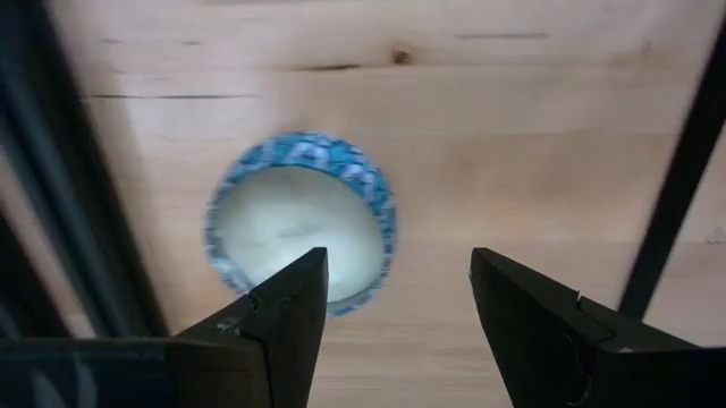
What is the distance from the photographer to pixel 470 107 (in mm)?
130

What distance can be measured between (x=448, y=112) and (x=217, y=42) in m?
0.084

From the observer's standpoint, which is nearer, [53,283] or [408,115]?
[408,115]

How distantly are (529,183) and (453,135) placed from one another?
3.6 cm

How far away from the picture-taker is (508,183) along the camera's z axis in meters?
0.141

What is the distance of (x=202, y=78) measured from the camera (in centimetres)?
13.0

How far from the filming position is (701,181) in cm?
13.7

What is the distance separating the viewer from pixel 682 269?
15.5cm

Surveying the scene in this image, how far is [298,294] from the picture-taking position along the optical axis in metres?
0.076

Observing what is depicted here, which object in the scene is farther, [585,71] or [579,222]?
[579,222]

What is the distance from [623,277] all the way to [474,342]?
72 millimetres

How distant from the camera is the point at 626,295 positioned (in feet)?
0.530

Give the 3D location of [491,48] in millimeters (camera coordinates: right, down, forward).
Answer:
(42, -52, 121)

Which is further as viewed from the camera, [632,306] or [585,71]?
[632,306]

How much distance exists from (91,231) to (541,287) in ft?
0.523

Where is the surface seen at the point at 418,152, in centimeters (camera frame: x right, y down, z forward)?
(2.0, -2.0, 13.8)

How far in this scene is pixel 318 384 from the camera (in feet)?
0.653

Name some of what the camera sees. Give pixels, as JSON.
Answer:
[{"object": "blue-patterned candle bowl", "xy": [301, 231]}]
